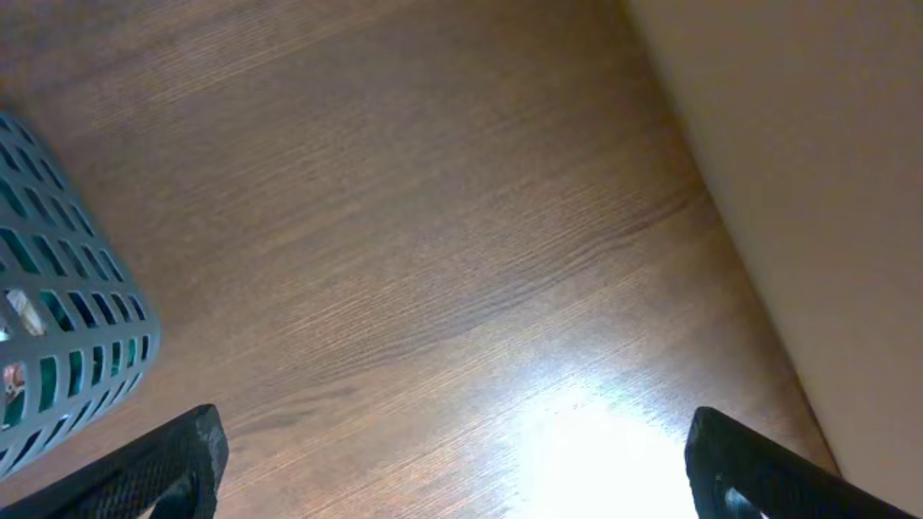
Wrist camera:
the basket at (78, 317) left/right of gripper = Left
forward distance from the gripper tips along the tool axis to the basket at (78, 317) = 137 mm
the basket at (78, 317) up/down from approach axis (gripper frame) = Down by 60 mm
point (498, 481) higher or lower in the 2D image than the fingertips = Lower
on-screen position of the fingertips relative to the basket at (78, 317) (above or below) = Below
